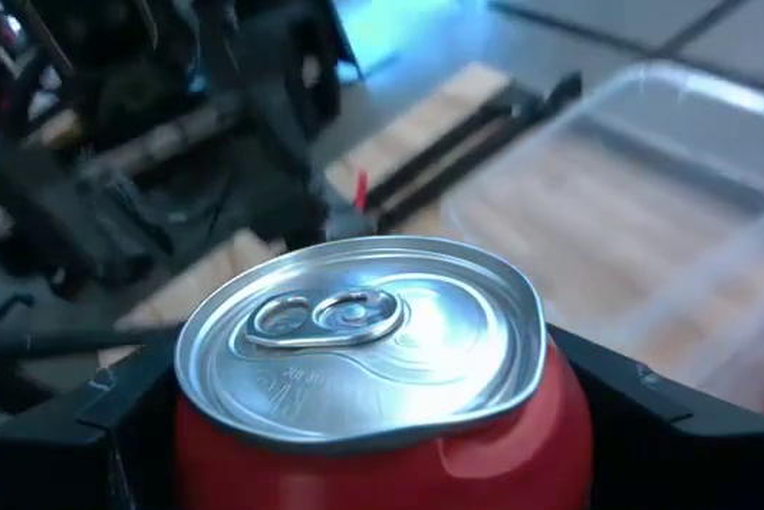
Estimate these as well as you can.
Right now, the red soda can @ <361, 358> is 3.4 centimetres from the gripper tips.
